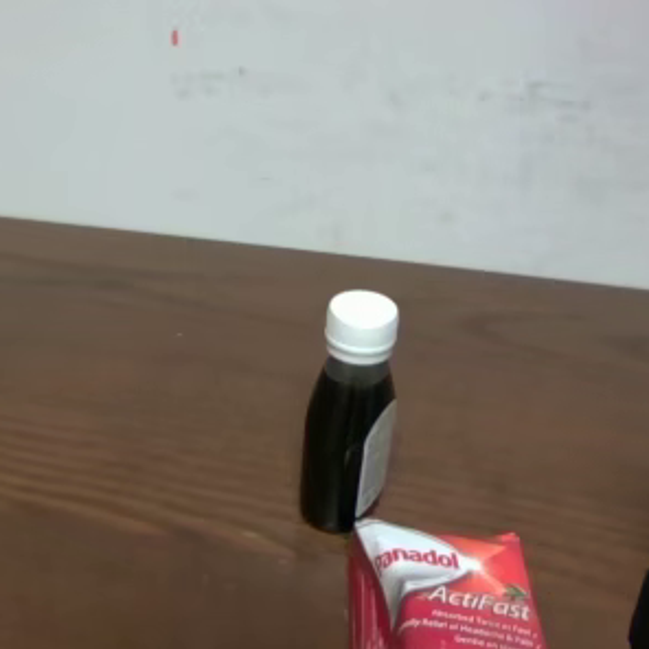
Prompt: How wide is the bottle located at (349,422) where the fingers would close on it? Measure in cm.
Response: ~4 cm

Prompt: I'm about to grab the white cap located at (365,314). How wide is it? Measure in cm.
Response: ~3 cm

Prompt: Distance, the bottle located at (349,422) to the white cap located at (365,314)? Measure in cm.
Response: ~5 cm

